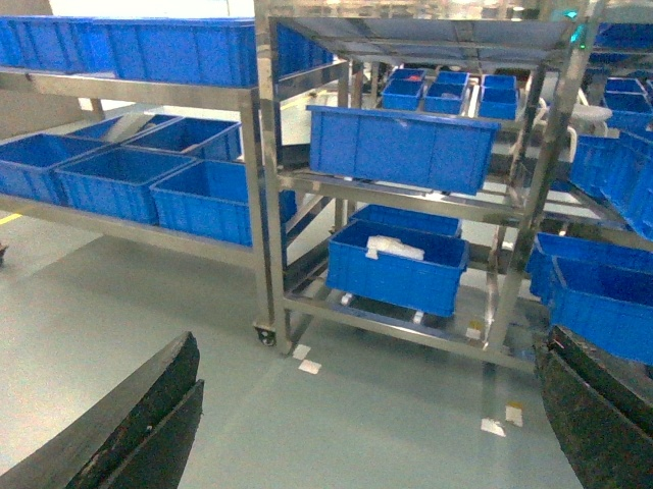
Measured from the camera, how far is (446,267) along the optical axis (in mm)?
1210

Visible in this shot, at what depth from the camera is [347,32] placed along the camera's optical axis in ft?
3.482

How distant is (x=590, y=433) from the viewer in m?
0.084

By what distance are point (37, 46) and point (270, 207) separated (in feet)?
3.259

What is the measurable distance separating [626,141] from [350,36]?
0.733 metres

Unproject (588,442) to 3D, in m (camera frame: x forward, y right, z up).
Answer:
(0.085, 0.052, -0.039)

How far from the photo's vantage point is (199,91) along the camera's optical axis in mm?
1074

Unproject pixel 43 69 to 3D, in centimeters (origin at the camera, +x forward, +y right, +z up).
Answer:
(139.2, -99.0, 62.8)

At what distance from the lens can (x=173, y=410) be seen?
0.086 metres

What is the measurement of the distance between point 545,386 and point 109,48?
1419mm

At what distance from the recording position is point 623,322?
1096 mm

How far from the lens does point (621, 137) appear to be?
3.273ft

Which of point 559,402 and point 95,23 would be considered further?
point 95,23

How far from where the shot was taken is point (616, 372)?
3.17 inches

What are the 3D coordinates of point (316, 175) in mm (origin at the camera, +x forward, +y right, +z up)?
(1126, -51, 214)

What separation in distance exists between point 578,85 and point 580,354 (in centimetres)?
88.8

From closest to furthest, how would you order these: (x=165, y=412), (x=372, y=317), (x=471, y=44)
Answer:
(x=165, y=412) < (x=471, y=44) < (x=372, y=317)

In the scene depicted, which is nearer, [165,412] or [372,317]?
[165,412]

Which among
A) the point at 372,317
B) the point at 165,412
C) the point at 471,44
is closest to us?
the point at 165,412

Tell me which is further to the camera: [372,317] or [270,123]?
[372,317]

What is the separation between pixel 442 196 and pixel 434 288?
0.348 metres

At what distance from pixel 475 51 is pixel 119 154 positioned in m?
1.453

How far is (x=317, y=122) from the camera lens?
1.075m
